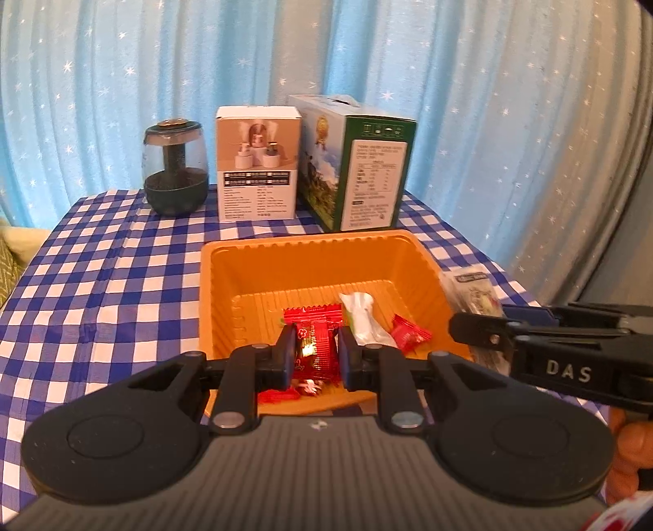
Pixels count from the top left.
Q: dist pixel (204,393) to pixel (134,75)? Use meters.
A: Roughly 0.848 m
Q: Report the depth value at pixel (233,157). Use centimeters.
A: Roughly 45.4 cm
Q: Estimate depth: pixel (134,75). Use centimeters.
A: Roughly 58.4 cm
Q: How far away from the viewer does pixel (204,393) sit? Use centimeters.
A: Roughly 8.4 cm
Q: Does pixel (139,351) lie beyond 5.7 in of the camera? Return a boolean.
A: True
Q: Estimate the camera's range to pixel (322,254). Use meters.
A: Roughly 0.376 m
